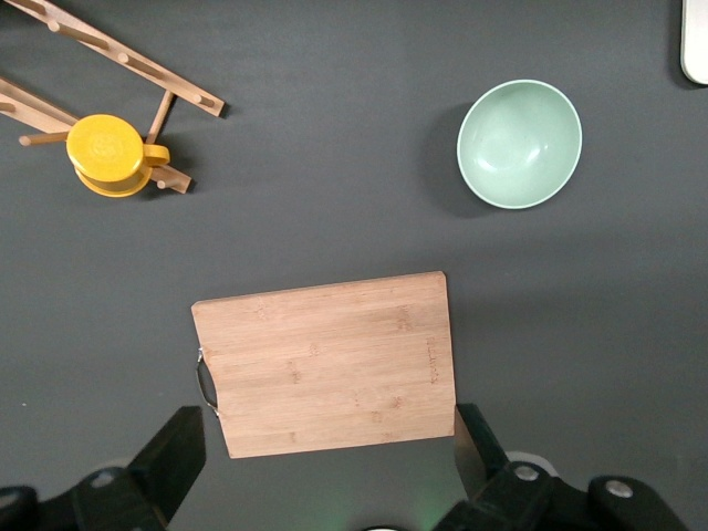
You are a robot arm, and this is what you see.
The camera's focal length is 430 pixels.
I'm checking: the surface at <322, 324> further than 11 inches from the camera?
yep

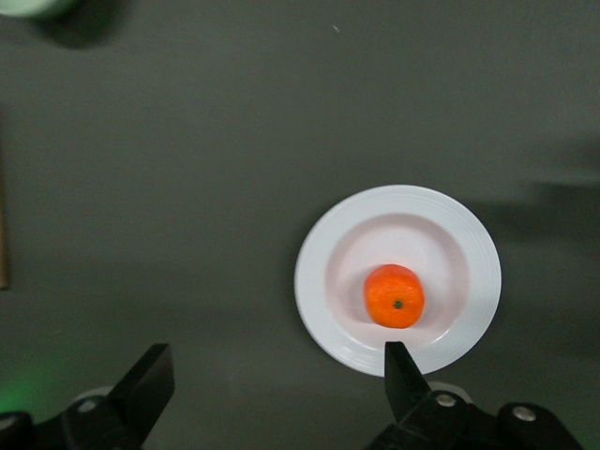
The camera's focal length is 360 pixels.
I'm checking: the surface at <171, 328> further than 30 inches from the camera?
nope

